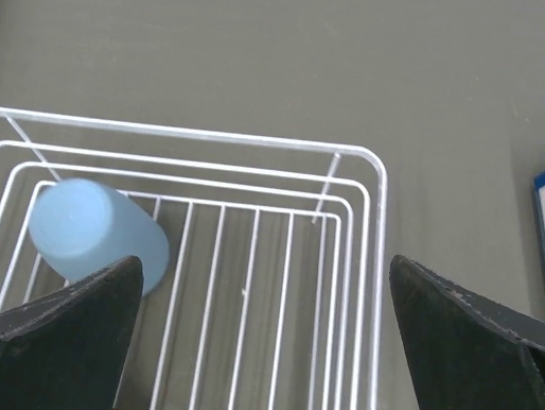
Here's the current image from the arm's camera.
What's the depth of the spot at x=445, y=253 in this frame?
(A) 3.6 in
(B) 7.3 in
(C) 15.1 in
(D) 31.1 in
(C)
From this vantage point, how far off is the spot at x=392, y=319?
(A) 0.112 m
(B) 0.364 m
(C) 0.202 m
(B)
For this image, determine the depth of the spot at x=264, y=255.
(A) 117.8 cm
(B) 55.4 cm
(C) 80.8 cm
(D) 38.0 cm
(D)
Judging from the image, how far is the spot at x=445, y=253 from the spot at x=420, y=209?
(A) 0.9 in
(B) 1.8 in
(B)
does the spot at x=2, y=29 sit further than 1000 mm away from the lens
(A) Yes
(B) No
(B)
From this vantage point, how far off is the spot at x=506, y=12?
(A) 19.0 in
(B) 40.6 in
(A)
